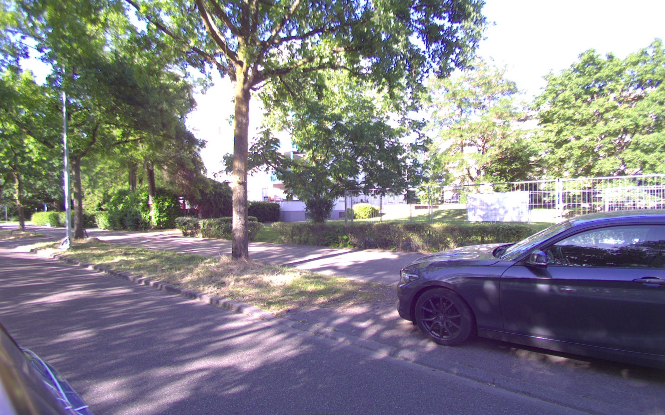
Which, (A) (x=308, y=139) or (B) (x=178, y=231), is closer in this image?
(A) (x=308, y=139)

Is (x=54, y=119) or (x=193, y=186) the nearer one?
(x=54, y=119)

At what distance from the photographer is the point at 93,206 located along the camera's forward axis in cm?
4396

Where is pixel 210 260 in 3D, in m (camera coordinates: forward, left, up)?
(9.57, 3.23, -1.47)

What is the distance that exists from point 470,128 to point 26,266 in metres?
25.5

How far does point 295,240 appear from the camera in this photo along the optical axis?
46.2 feet

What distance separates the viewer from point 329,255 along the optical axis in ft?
34.5

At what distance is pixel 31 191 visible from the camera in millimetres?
61961

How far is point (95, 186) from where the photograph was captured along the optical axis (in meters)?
38.0

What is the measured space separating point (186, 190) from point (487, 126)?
67.8 ft

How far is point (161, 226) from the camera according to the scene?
76.5ft

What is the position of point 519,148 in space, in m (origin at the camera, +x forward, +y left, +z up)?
(25.68, -14.25, 4.16)

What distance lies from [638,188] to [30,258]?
93.6 feet

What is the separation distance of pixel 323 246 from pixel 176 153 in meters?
14.9

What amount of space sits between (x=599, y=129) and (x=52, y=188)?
7475 cm

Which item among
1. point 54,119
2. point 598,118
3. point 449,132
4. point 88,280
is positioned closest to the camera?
point 88,280

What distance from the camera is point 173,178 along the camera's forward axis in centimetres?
2197

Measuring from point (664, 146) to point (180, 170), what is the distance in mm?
27086

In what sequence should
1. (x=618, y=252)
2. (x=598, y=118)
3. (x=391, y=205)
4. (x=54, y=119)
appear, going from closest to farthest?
(x=618, y=252), (x=54, y=119), (x=598, y=118), (x=391, y=205)

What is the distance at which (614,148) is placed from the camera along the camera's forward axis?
2320cm

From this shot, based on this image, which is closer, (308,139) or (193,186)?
(308,139)

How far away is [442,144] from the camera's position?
1049 inches

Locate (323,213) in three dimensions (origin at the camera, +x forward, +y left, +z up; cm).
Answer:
(1646, 19, -32)
